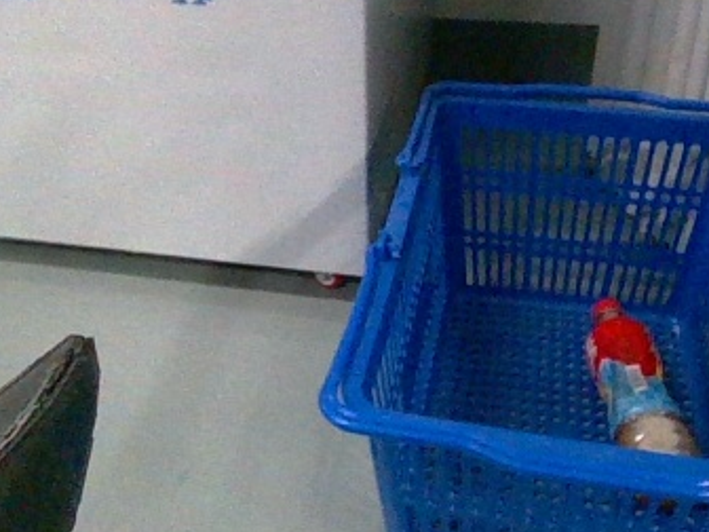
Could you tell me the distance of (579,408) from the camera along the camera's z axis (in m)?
0.79

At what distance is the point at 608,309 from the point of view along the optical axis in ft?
2.68

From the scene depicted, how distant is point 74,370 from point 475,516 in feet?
1.63

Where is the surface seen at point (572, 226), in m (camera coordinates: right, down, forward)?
(0.215, -0.039, 0.827)

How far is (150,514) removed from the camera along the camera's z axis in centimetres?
75.0

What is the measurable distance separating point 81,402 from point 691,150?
2.382ft

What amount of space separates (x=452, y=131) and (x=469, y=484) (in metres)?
0.35

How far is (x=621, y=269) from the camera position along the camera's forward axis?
84.2cm

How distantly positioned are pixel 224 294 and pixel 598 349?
40.8cm

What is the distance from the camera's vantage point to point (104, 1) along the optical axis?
2.427 ft

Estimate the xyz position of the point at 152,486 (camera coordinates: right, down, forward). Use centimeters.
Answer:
(-17.8, 19.4, 76.8)

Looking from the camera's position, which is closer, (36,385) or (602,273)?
(36,385)

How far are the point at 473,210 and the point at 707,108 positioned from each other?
0.786 feet

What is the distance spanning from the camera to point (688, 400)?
772 millimetres

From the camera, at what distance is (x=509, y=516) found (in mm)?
549

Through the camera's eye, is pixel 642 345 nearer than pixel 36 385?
No

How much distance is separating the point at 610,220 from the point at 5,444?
78.7cm

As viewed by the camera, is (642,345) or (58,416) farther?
(642,345)

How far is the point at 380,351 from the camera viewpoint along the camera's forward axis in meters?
0.57

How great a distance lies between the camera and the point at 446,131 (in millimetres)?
770

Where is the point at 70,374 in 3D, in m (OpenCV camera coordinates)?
(-0.031, 0.012, 0.094)
